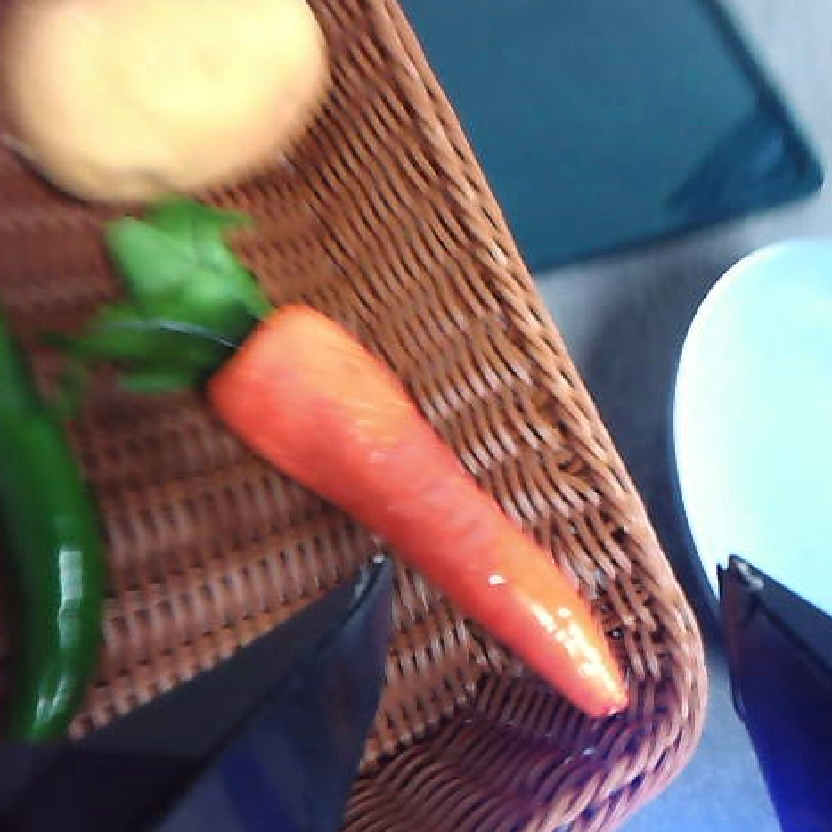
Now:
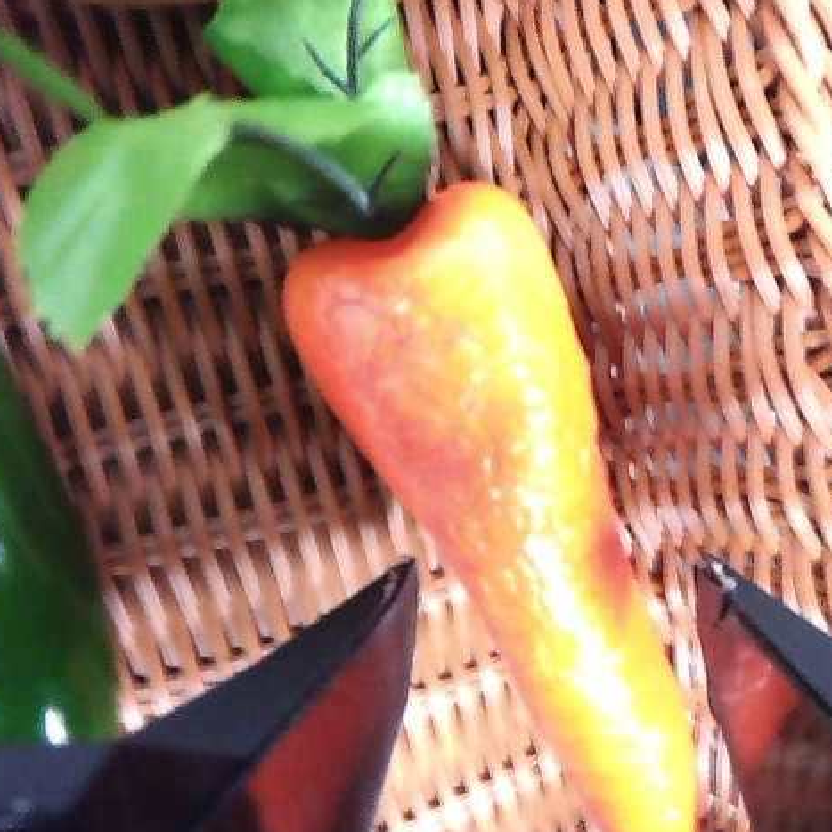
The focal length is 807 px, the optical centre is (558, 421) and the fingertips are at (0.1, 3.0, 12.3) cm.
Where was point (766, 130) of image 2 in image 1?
[457, 230]
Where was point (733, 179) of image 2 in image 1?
[447, 259]
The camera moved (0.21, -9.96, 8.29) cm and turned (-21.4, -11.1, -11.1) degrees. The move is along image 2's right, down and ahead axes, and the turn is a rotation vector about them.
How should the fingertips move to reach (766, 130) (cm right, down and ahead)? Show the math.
In image 1: (457, 230)
Lens distortion: small
With the camera's turn undone = (457, 230) rotated by (21.4, 11.1, 11.1) degrees = (690, -140)
Disparity in y = -140 - 130 = -270 px
Pixels from centre = -140 - 421 = -561 px
Depth = (focal length · move down - pixels from centre · move ahead) / disparity = (807 · (-9.96) - (-561) · 8.29) / (-270) = (-8037.72 - (-4650.69)) / (-270) = -3387.03 / (-270) = 12.5 cm
Right of the camera = (x - centre x) · depth / focal length = (766 - 558) · 12.5 / 807 = 3.2 cm
Down from the camera = (y - centre y) · depth / focal length = (130 - 421) · 12.5 / 807 = -4.5 cm
From the fingertips = (right, down, depth) - fingertips = (3.2, -4.5, 12.5) - (0.1, 3.0, 12.3) = (3.1, -7.5, 0.2) cm
Between the fingers? no
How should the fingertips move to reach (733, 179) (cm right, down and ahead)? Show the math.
In image 1: (447, 259)
Lens distortion: small
With the camera's turn undone = (447, 259) rotated by (21.4, 11.1, 11.1) degrees = (671, -102)
Disparity in y = -102 - 179 = -281 px
Pixels from centre = -102 - 421 = -523 px
Depth = (focal length · move down - pixels from centre · move ahead) / disparity = (807 · (-9.96) - (-523) · 8.29) / (-281) = (-8037.72 - (-4335.67)) / (-281) = -3702.05 / (-281) = 13.2 cm
Right of the camera = (x - centre x) · depth / focal length = (733 - 558) · 13.2 / 807 = 2.9 cm
Down from the camera = (y - centre y) · depth / focal length = (179 - 421) · 13.2 / 807 = -4.0 cm
From the fingertips = (right, down, depth) - fingertips = (2.9, -4.0, 13.2) - (0.1, 3.0, 12.3) = (2.8, -7.0, 0.9) cm
Between the fingers? no
